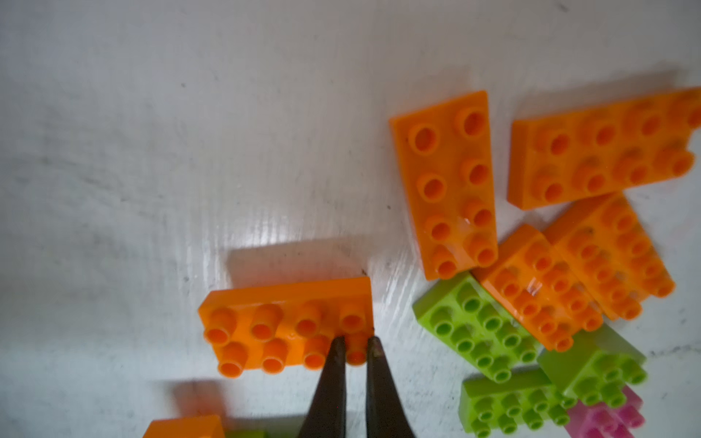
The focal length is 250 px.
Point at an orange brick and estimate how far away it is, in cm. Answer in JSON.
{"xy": [441, 135], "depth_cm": 8.6}
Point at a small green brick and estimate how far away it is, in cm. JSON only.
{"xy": [458, 312], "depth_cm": 11.4}
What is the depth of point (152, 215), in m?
0.09
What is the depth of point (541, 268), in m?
0.10
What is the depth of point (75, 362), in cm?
11.3
